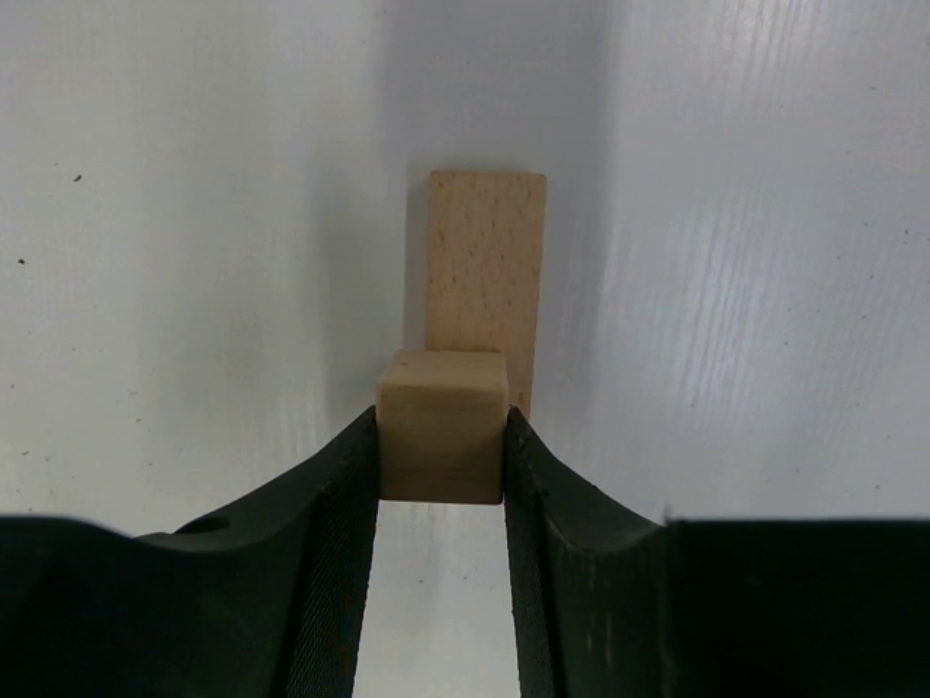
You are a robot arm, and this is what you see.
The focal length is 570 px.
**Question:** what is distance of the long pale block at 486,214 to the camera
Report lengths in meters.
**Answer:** I'd say 0.146 meters.

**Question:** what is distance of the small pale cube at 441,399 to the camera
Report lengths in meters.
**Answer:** I'd say 0.128 meters.

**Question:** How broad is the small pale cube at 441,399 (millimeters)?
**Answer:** I'd estimate 28 millimeters.

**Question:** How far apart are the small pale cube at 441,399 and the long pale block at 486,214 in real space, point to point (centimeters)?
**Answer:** ~5.0 centimeters

